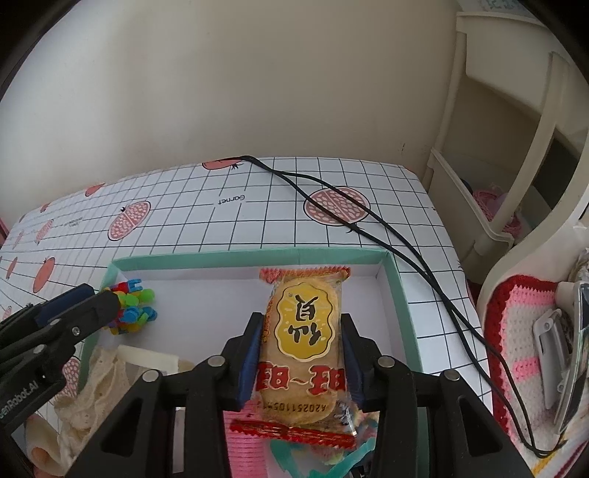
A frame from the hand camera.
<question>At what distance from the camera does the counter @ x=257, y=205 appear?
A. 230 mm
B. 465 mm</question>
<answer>A</answer>
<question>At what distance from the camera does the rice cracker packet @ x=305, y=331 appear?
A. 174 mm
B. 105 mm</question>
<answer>B</answer>
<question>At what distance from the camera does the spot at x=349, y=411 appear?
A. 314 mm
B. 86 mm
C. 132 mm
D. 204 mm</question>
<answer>B</answer>
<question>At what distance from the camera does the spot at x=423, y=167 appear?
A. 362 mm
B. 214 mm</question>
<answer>A</answer>
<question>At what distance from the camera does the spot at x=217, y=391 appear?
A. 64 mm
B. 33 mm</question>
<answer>A</answer>
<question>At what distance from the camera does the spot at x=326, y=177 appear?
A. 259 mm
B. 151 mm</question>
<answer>A</answer>
